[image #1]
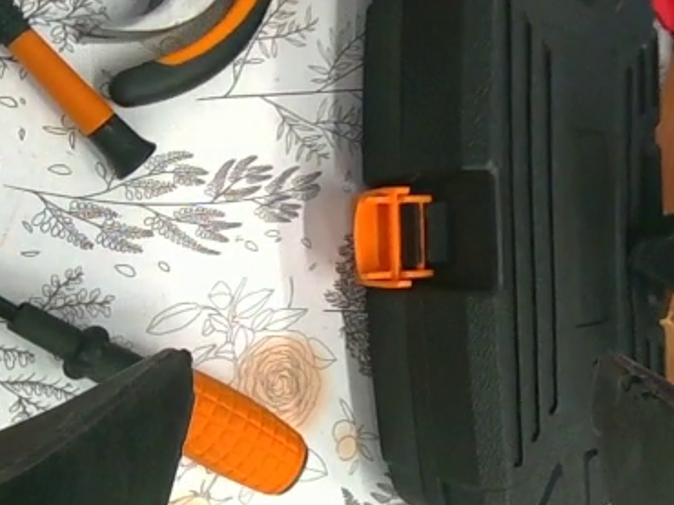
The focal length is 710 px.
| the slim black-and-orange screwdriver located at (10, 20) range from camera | 0.207 meters |
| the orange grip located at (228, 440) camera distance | 0.229 meters |
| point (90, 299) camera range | 0.229 meters |
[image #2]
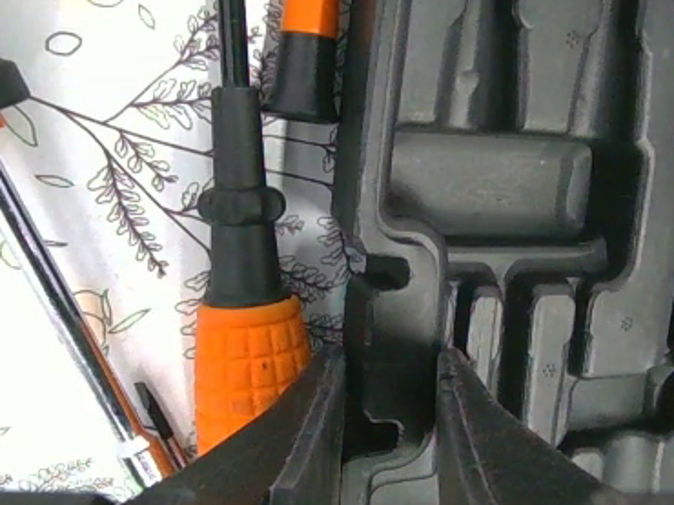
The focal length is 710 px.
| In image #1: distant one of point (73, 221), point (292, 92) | Point (292, 92) |
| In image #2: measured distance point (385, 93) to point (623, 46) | 0.059 meters |
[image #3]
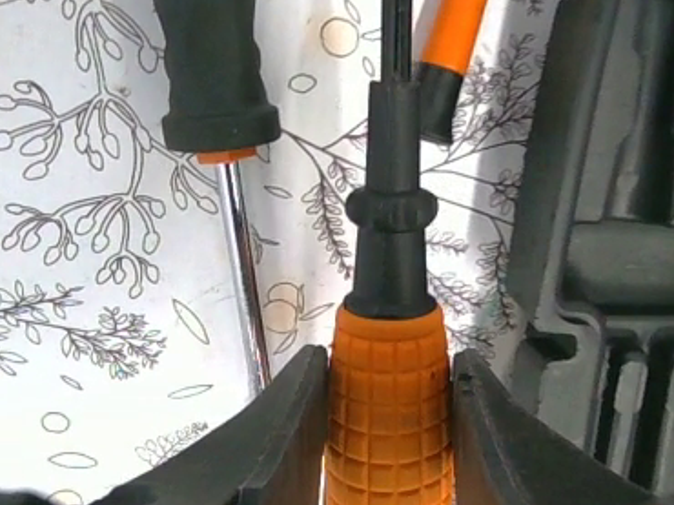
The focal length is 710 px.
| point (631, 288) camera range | 0.177 meters |
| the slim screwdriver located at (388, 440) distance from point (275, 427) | 0.036 meters |
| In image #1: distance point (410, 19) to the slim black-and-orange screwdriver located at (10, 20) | 0.135 meters |
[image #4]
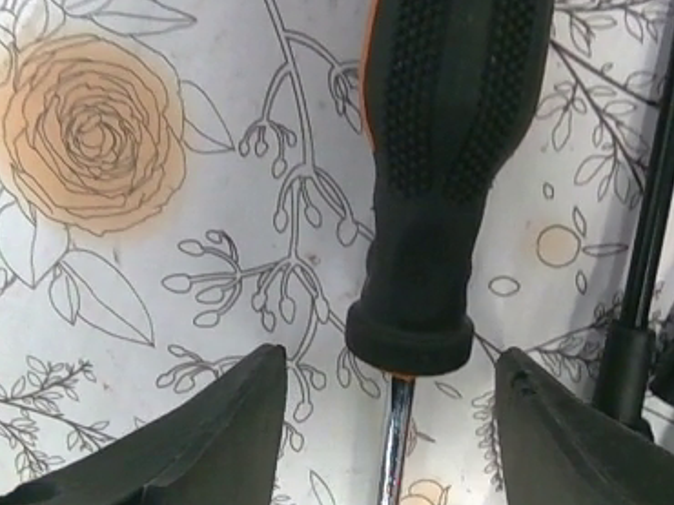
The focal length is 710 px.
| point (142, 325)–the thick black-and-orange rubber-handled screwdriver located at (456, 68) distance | 0.087 meters |
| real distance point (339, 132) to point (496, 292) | 0.046 meters |
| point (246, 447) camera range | 0.116 meters |
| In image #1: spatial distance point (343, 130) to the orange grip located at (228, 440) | 0.131 meters |
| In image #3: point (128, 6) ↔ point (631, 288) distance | 0.137 meters |
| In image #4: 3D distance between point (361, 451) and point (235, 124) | 0.075 meters |
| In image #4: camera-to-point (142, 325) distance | 0.154 meters |
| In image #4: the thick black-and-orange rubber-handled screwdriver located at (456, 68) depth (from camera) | 0.107 meters |
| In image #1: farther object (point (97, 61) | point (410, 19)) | Point (410, 19) |
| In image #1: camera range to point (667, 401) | 0.105 meters |
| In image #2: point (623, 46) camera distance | 0.149 meters |
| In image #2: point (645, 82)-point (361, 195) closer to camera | Point (361, 195) |
